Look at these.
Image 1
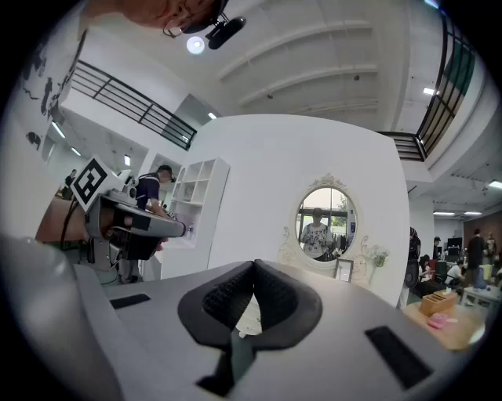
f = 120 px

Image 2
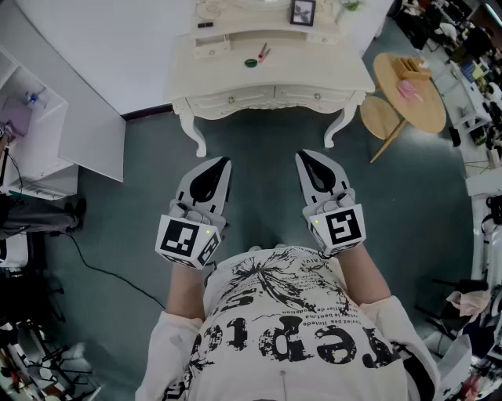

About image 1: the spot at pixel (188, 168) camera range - 1.82 m
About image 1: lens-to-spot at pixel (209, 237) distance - 1.43 m
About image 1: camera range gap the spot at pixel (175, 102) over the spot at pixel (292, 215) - 1.79 m
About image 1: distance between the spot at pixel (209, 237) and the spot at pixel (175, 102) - 4.38 m
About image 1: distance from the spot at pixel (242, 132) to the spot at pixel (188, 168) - 1.09 m
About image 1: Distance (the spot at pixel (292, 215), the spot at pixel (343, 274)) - 0.58 m
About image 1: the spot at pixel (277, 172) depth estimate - 1.22 m
